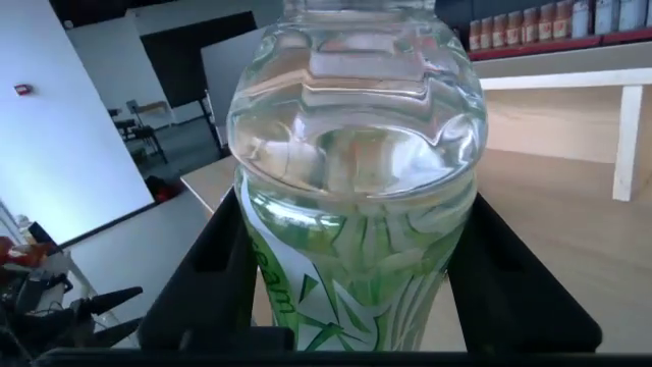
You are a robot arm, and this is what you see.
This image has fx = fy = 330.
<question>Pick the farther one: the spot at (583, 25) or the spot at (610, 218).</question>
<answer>The spot at (583, 25).</answer>
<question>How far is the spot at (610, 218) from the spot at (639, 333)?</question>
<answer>7.1 inches.</answer>
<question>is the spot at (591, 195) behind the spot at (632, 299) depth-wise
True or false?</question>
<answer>True.</answer>
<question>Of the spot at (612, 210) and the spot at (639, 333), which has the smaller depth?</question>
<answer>The spot at (639, 333).</answer>
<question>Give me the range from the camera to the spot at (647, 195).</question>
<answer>17.4 inches.</answer>
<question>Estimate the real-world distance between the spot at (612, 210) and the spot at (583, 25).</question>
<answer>63.9 inches.</answer>
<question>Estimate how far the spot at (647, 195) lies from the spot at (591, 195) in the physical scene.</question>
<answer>2.3 inches.</answer>
